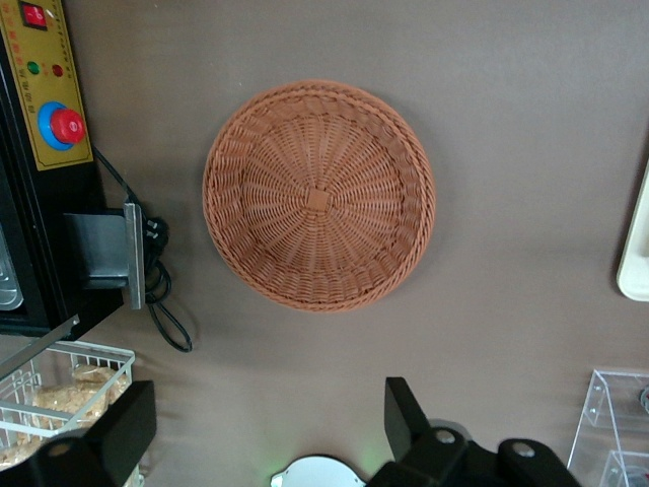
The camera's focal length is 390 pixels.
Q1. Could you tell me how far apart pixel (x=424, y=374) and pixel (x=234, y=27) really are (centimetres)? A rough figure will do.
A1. Around 56 cm, point to point.

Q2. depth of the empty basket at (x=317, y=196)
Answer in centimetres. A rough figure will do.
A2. The camera is 52 cm from the empty basket at (x=317, y=196).

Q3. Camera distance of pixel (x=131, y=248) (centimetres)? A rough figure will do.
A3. Its depth is about 53 cm.

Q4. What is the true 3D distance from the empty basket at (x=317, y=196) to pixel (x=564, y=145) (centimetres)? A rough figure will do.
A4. Roughly 31 cm in a straight line.

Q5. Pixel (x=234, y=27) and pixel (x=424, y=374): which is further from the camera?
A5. pixel (x=424, y=374)

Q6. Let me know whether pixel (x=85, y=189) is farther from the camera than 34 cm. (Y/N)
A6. Y

